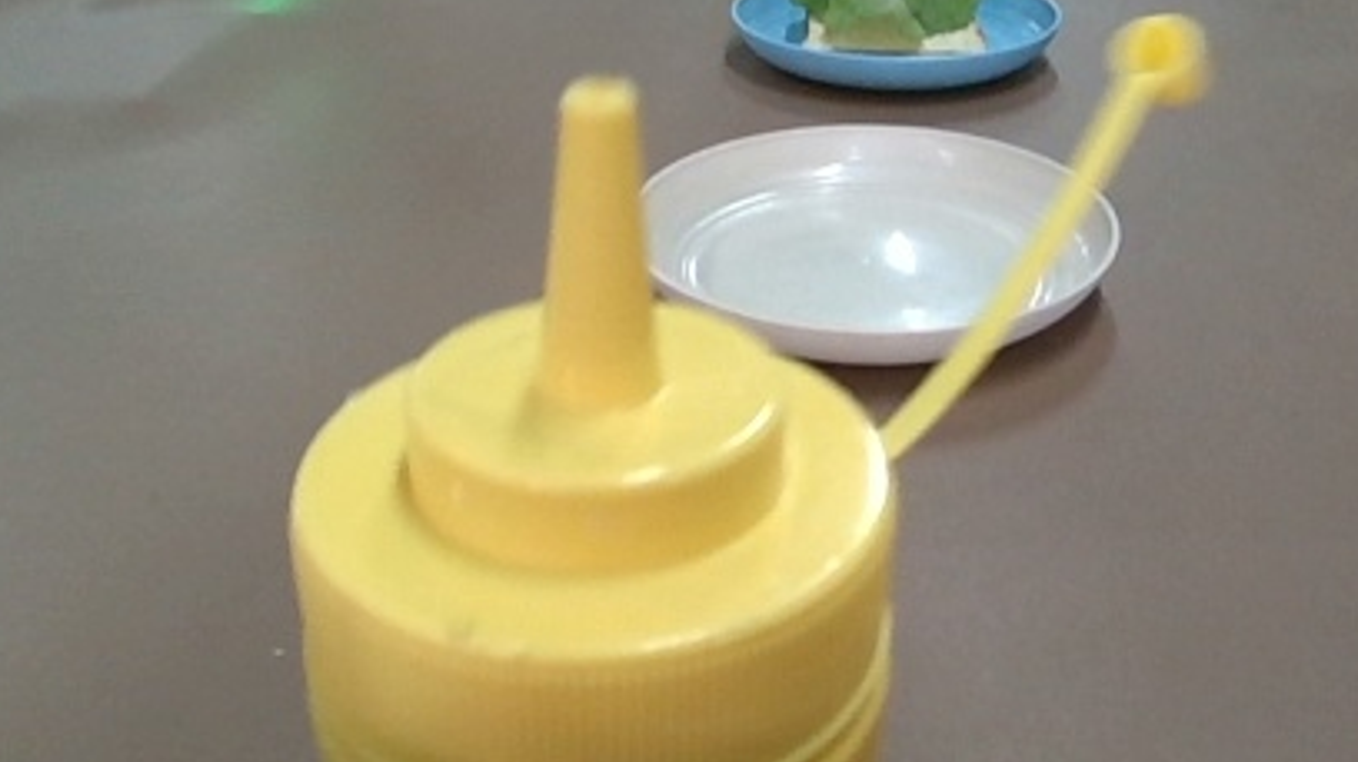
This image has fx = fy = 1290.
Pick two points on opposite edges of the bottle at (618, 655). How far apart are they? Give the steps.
Physical size ≈ 5.8 cm
Edges: (296, 587), (882, 711)
Apparent size = √((882 − 296)² + (711 − 587)²) = 599 px
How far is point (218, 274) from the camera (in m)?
0.53
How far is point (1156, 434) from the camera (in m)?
0.43
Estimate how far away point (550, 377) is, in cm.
12.1
